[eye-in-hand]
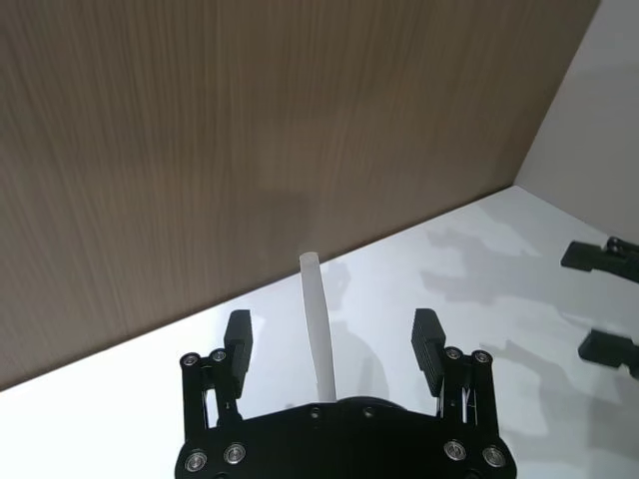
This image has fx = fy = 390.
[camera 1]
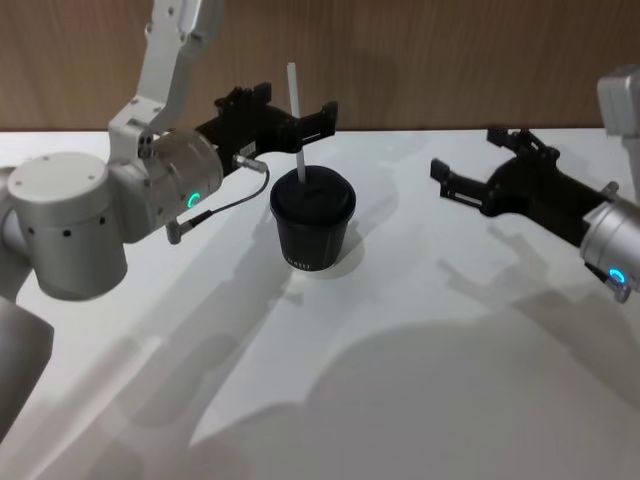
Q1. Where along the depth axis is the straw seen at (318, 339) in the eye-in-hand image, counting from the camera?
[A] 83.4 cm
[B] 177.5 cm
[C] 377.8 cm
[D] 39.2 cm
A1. D

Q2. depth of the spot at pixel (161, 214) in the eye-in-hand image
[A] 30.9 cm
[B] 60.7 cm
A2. A

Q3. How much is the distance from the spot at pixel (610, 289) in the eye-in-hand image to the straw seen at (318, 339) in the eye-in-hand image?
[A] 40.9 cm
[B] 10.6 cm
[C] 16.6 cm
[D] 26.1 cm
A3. A

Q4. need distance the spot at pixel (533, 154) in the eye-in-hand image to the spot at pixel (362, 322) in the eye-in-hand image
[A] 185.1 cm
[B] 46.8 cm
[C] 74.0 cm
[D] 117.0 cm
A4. B

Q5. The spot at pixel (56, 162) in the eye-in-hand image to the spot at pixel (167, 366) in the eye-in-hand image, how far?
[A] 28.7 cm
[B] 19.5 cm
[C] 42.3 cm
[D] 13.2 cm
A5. B

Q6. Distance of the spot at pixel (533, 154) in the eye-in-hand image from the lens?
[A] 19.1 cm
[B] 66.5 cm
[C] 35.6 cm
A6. B

